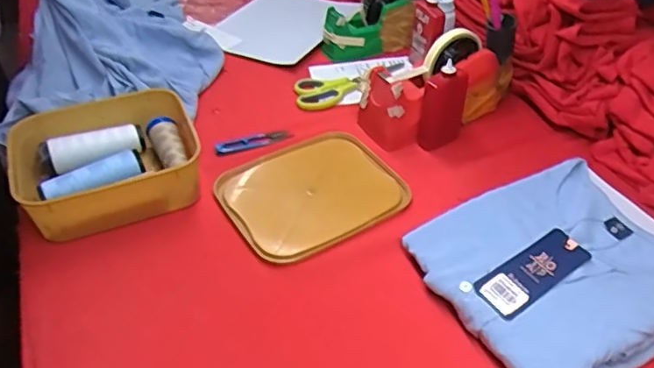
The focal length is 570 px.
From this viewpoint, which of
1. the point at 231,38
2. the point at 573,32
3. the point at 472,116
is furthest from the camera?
the point at 231,38

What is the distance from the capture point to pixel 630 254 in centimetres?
56.9

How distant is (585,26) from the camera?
0.70m

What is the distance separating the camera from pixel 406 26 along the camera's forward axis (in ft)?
2.99

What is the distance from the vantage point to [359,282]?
583 millimetres

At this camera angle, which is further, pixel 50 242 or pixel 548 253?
pixel 50 242

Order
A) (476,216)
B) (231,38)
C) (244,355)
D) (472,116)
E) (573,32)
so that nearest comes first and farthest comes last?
1. (244,355)
2. (476,216)
3. (573,32)
4. (472,116)
5. (231,38)

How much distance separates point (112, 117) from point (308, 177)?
9.96 inches

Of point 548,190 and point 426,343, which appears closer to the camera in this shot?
point 426,343

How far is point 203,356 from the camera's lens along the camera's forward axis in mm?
528

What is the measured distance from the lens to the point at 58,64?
769 millimetres

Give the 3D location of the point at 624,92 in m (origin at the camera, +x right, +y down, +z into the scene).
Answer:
(0.356, -0.109, 0.678)

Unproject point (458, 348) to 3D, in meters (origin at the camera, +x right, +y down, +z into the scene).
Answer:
(0.120, 0.150, 0.521)

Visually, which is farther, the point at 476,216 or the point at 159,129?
the point at 159,129

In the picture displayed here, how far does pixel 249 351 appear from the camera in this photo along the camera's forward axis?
52.9cm

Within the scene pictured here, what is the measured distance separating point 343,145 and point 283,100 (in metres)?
0.14

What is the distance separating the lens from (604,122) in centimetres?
70.8

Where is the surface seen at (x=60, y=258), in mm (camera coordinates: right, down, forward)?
(-274, 77, 597)

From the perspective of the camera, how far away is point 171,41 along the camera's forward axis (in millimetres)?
865

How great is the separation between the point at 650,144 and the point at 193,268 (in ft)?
1.76

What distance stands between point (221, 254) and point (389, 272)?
0.17 m

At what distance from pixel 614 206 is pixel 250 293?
0.40 meters

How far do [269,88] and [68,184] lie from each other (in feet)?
1.05
